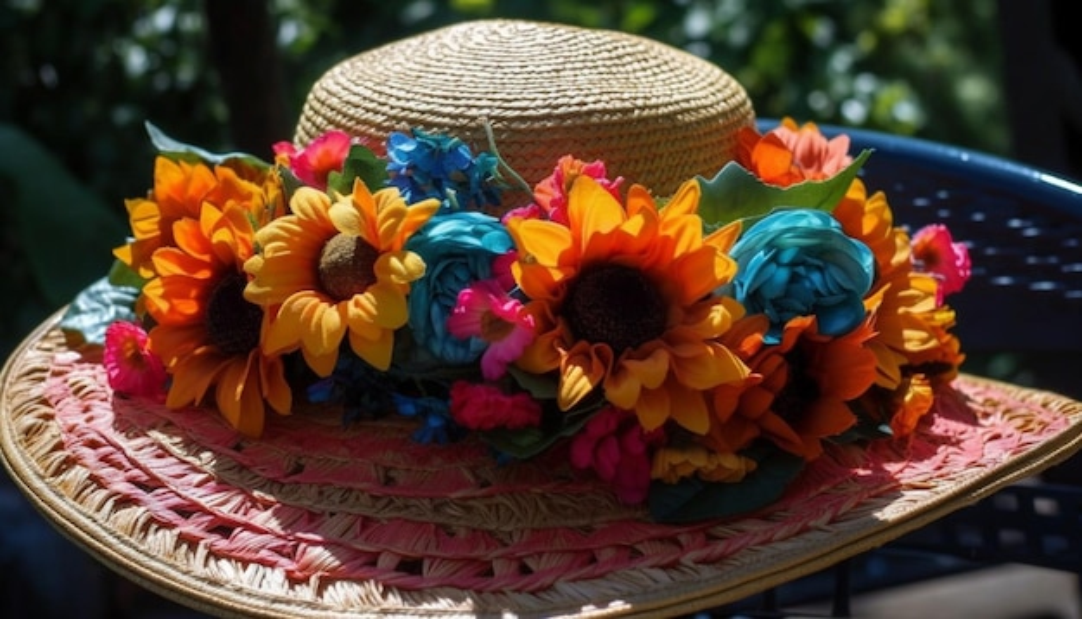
Is the flower arrangement less than 51 centimetres from the camera?
(a) No (b) Yes
(a)
Along the viewing direction, how far away is the sunflower at (630,303)?
(a) 176.3 centimetres (b) 88.1 centimetres
(b)
From where this photo was taken, how far away is the blue rose at (802,272)?
(a) 53.9 centimetres (b) 32.4 centimetres (c) 89.6 centimetres (d) 19.4 centimetres
(c)
How far back from the lens is the straw hat at (541,99)?
(a) 94.7 centimetres (b) 436.7 centimetres (c) 937.5 centimetres (d) 203.4 centimetres
(a)
Compute the depth of the green leaf at (768,197) in camera coordinates.
(a) 22.6 centimetres (b) 92.3 centimetres (c) 45.7 centimetres
(b)
What's the camera's distance to point (597,118)?
(a) 324.0 centimetres (b) 142.7 centimetres (c) 215.0 centimetres (d) 94.7 centimetres
(d)
